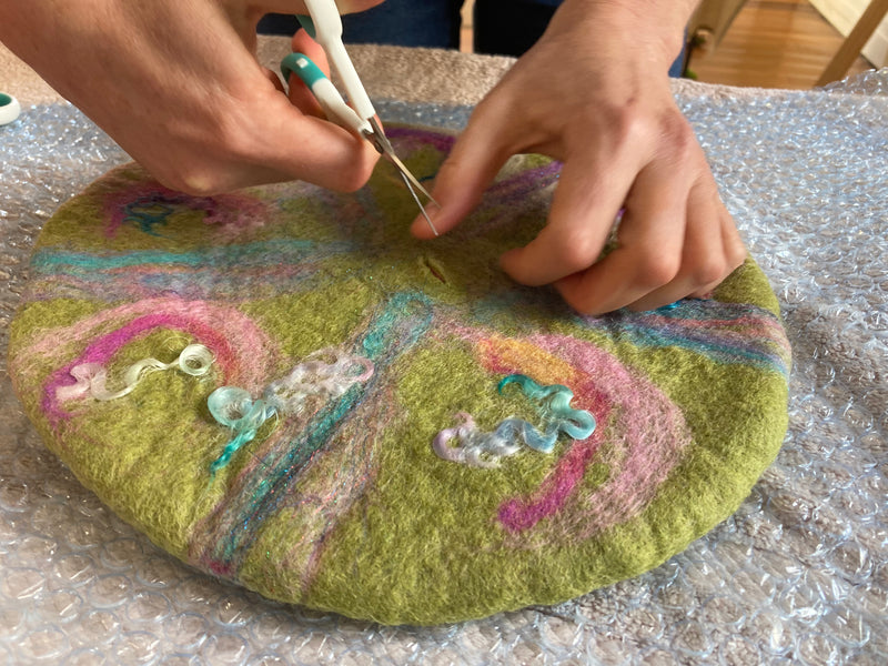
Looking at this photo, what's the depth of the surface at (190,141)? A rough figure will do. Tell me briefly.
Maybe 439mm.

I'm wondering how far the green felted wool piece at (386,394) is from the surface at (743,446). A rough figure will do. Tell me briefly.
157mm

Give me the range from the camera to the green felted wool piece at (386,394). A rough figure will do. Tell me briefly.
Depth: 443mm.

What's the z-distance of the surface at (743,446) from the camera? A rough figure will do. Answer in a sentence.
I'd estimate 424mm.

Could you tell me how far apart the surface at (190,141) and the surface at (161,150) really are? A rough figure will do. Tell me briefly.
Straight line: 18mm.

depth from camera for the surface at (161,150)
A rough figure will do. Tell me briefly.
448mm or so.

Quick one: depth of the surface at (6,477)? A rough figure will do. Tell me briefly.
About 450mm.

